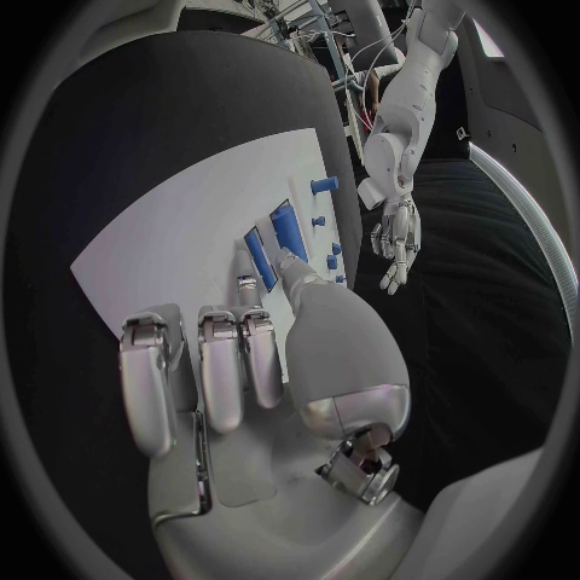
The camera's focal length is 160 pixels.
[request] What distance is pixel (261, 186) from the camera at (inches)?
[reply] 7.3
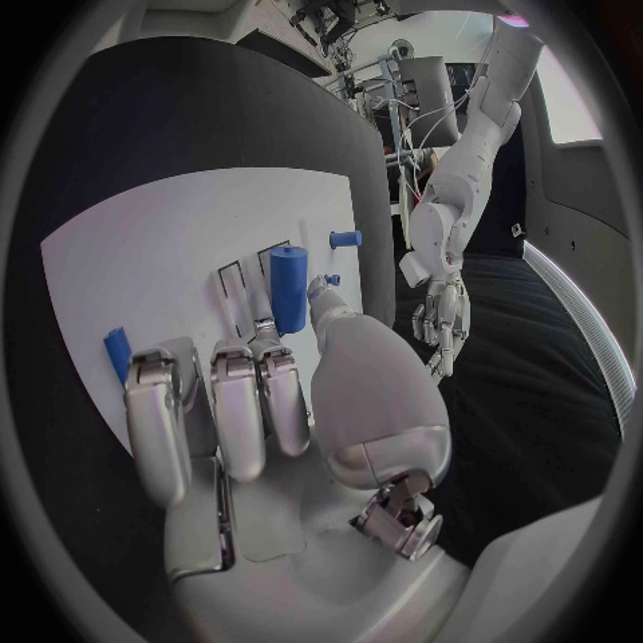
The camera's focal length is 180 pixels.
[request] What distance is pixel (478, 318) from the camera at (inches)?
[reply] 37.1
